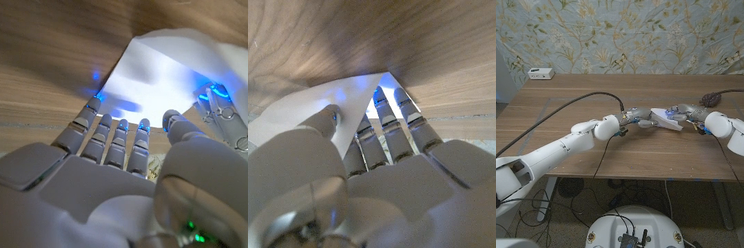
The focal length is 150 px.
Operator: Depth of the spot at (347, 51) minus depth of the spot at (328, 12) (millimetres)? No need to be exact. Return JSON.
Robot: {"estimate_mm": 38}
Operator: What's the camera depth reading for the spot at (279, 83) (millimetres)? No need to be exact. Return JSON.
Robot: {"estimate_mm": 245}
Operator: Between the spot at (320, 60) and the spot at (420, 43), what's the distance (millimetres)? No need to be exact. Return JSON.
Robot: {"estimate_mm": 97}
